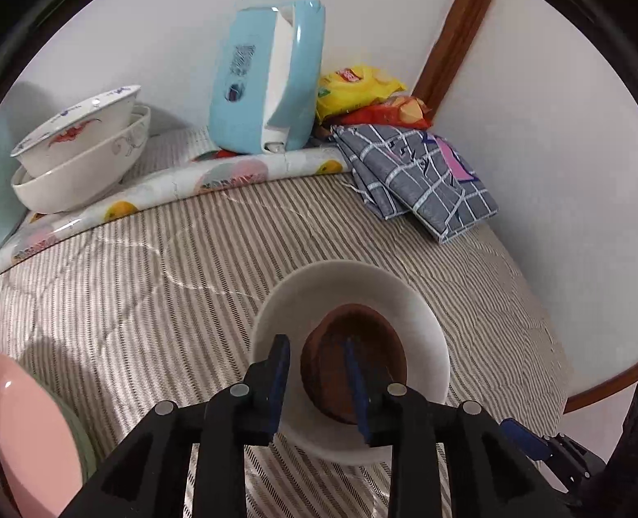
In three-dimensional space, how far apart are pixel (162, 391) and the striped desk located at (157, 260), in cm?
Answer: Between pixel (162, 391) and the striped desk located at (157, 260), the distance is 10.9 cm.
In three-dimensional space, how far apart are the white bowl located at (419, 317) and the small brown bowl located at (374, 324), in cm?
Answer: Between the white bowl located at (419, 317) and the small brown bowl located at (374, 324), the distance is 3.8 cm.
In three-dimensional space, how far apart are pixel (204, 315) and pixel (168, 137), in cm?
Answer: Between pixel (204, 315) and pixel (168, 137), the distance is 29.4 cm.
In three-dimensional space, how far apart are pixel (533, 279) and pixel (527, 266), in cm?
Answer: Between pixel (533, 279) and pixel (527, 266), the distance is 3.3 cm.
In three-dimensional space, how far apart are pixel (476, 238) and pixel (190, 214), in cm?
Answer: Between pixel (476, 238) and pixel (190, 214), the distance is 39.7 cm.
